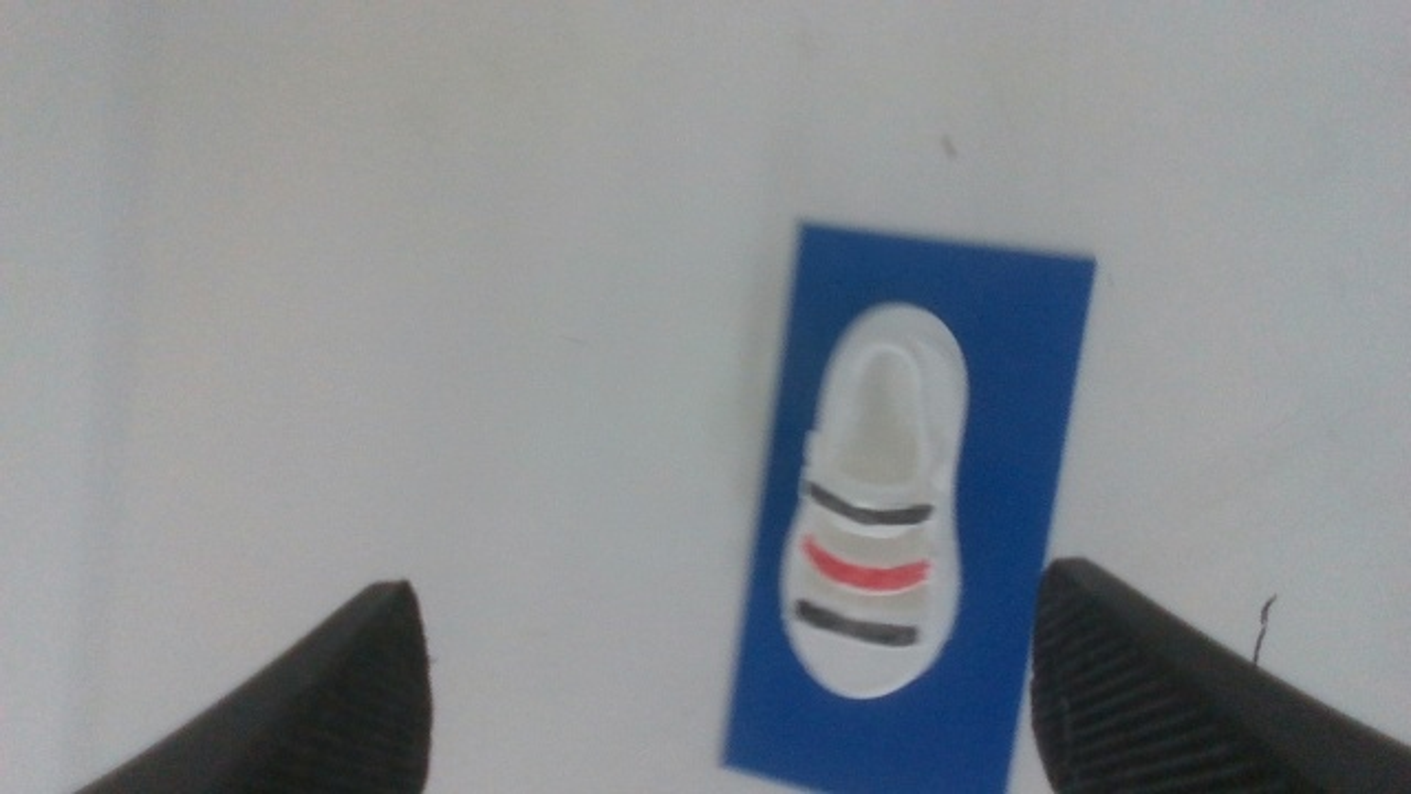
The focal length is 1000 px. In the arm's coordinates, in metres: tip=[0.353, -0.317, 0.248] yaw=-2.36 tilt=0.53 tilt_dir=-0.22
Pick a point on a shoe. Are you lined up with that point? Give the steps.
Shoe: at (876, 508)
Where the gripper would land: (927, 518)
Offset right in the image ≈ -0.014 m
Offset up in the image ≈ 0.004 m
Image right, in the arm's axes = (cos(yaw), sin(yaw)) = (cos(-2.36), sin(-2.36)) = (-0.710, -0.704)
Image up, in the arm's axes = (-sin(yaw), cos(yaw)) = (0.704, -0.710)
Move = offset right × image right + offset up × image up = -0.014 × (-0.710, -0.704) + 0.004 × (0.704, -0.710) = (0.013, 0.007) m
Target = tip + move = (0.353, -0.317) + (0.013, 0.007) = (0.366, -0.310) m
Length of the move = √(0.013² + 0.007²) = 0.015 m
Lined up (within 0.02 m)? 0.015 < 0.02, so yes
